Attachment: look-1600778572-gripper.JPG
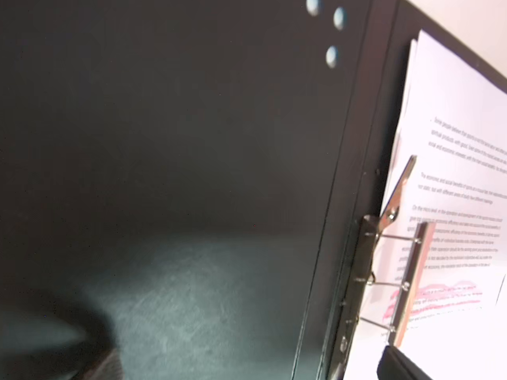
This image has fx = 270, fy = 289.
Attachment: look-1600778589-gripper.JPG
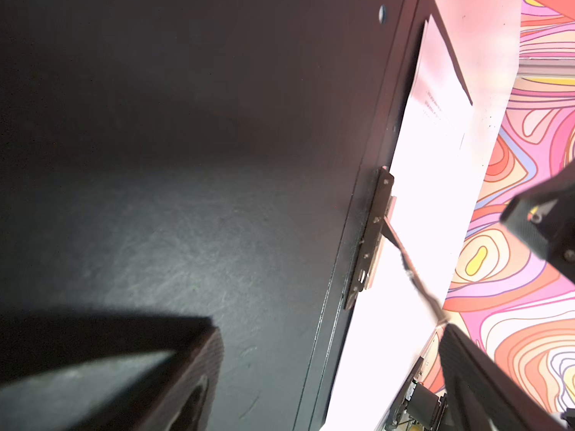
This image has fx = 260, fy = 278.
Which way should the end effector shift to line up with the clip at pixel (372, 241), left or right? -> right
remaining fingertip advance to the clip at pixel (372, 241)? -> 9.2 centimetres
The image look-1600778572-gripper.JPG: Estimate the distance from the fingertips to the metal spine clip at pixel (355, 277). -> 9.6 centimetres
